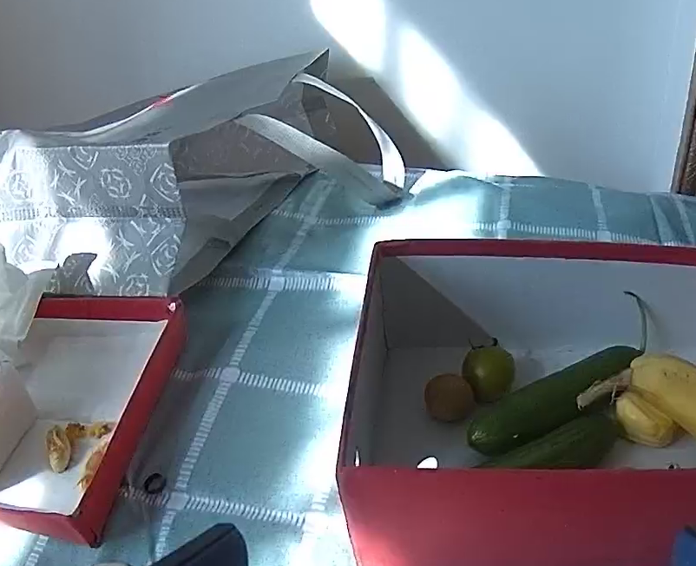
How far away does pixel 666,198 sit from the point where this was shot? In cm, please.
60.7 cm
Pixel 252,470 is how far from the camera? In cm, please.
38.8 cm
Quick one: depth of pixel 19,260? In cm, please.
54.6 cm
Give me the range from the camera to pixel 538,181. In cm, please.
64.6 cm
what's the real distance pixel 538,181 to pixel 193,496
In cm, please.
46.1 cm
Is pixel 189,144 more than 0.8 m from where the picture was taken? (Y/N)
N
